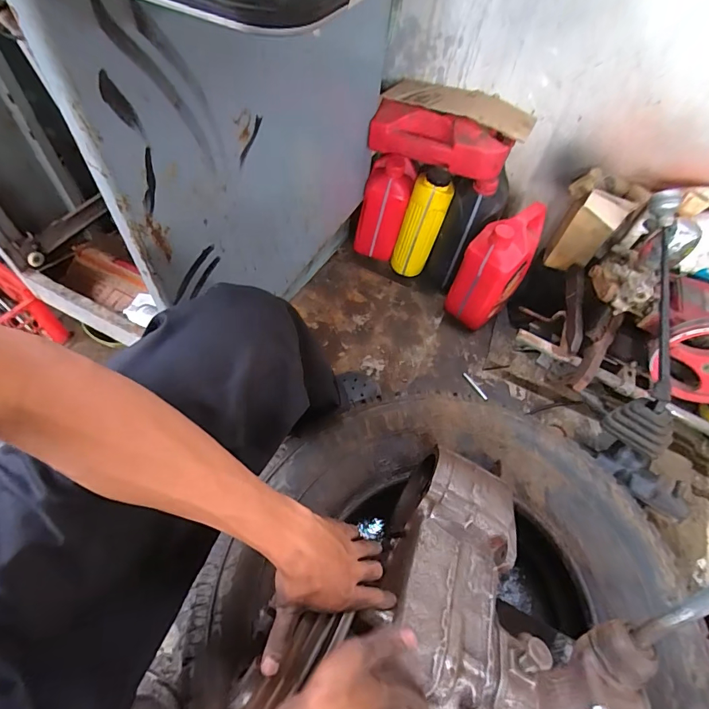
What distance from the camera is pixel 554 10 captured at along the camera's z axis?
0.786 meters

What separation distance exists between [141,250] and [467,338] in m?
0.780

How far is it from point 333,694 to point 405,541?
24.5 cm

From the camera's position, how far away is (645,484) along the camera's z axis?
0.730 metres

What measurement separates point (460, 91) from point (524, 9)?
6.80 inches

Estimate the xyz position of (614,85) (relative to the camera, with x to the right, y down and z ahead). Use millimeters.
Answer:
(497, -514, 800)

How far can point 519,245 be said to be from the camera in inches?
34.01

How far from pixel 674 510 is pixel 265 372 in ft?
2.399

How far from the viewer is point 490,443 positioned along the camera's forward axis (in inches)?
28.17

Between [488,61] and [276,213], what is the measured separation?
0.594m

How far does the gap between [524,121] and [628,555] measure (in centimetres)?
81.0

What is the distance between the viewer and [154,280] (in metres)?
0.508

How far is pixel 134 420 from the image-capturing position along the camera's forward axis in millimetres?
291

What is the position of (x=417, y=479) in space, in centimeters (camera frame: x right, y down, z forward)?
(10.3, 20.3, 67.7)

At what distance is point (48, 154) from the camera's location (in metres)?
0.710

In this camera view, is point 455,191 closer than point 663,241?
No

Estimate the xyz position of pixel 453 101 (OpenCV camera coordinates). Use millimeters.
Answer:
(211, -538, 890)

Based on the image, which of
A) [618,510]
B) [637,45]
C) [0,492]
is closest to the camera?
[0,492]

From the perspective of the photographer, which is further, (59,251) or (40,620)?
(59,251)

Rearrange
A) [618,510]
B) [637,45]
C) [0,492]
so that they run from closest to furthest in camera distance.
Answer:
1. [0,492]
2. [618,510]
3. [637,45]

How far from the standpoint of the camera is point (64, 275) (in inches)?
31.90

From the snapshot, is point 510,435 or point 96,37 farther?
point 510,435

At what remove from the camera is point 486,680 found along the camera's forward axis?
42.5 cm
